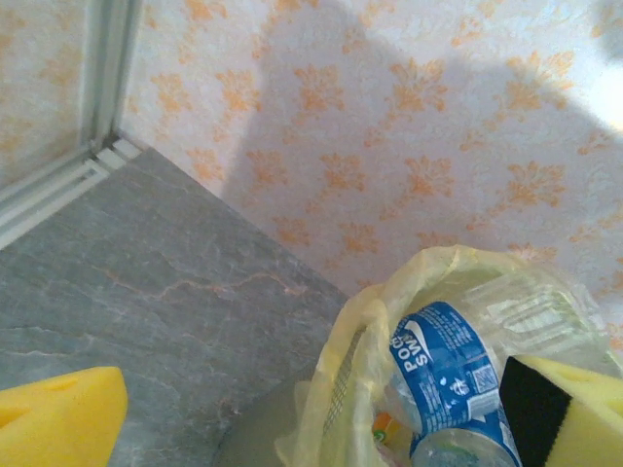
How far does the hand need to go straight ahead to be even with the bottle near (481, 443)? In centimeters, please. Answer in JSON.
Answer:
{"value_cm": 7.0}
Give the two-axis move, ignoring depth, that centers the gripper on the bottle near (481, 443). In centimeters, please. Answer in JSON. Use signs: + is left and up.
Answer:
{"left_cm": -9.4, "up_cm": -12.3}
